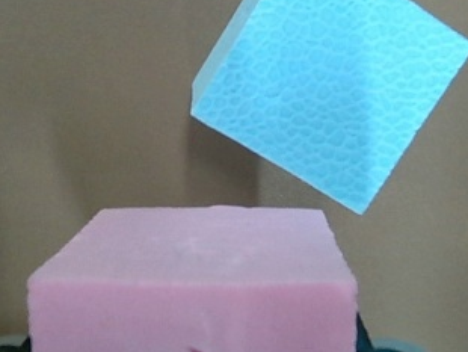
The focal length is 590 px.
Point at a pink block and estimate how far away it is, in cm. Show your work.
Position in the image: (190, 331)
Edge pixels: (30, 333), (354, 333)
Apparent size = 354 - 30 = 324 px
Real size ≈ 6.2 cm
Distance from the camera = focal length * real size / apparent size = 590 * 6.2 / 324 = 11.3 cm
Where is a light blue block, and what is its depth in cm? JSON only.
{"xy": [325, 74], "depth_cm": 16.5}
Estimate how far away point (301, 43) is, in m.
0.163
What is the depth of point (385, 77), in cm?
16.7
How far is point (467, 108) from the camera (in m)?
0.234
